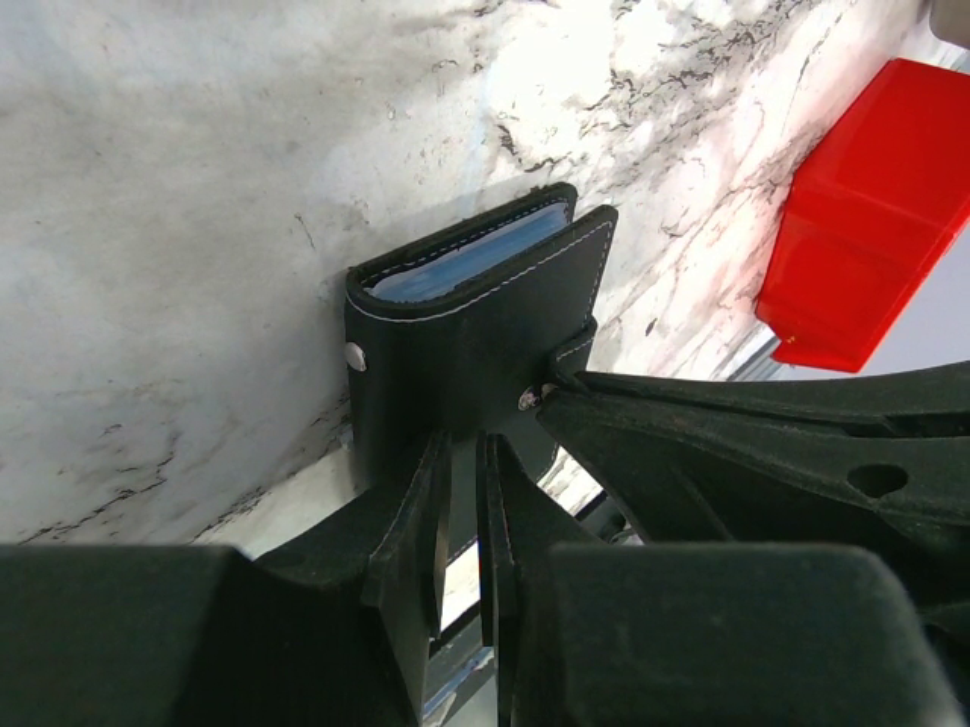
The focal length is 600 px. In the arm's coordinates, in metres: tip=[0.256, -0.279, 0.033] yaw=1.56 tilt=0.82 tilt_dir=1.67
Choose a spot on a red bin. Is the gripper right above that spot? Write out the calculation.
Red bin: pixel (876, 208)
Going straight down, the gripper lands at: (459, 443)
Offset right in the image ≈ 0.264 m
Offset up in the image ≈ -0.033 m, ignoring height (the point only appears above the landing spot because of the viewpoint)
Image right, in the arm's axes = (cos(yaw), sin(yaw)) = (cos(1.56), sin(1.56)) = (0.011, 1.000)
Image up, in the arm's axes = (-sin(yaw), cos(yaw)) = (-1.000, 0.011)
Move = offset right × image right + offset up × image up = 0.264 × (0.011, 1.000) + (-0.033) × (-1.000, 0.011) = (0.036, 0.264) m
Goal = tip + move = (0.256, -0.279) + (0.036, 0.264) = (0.292, -0.015) m
Distance to move = √(0.036² + 0.264²) = 0.266 m
Lined up (within 0.02 m)? 0.266 ≥ 0.02, so no
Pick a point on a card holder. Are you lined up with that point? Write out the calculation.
Card holder: pixel (459, 318)
Going straight down, the gripper lands at: (459, 443)
Offset right in the image ≈ 0.000 m
Offset up in the image ≈ 0.043 m
Image right, in the arm's axes = (cos(yaw), sin(yaw)) = (cos(1.56), sin(1.56)) = (0.011, 1.000)
Image up, in the arm's axes = (-sin(yaw), cos(yaw)) = (-1.000, 0.011)
Move = offset right × image right + offset up × image up = 0.000 × (0.011, 1.000) + 0.043 × (-1.000, 0.011) = (-0.043, 0.000) m
Goal = tip + move = (0.256, -0.279) + (-0.043, 0.000) = (0.213, -0.279) m
Distance to move = √((-0.043)² + 0.000²) = 0.043 m
Lined up (within 0.02 m)? 0.043 ≥ 0.02, so no
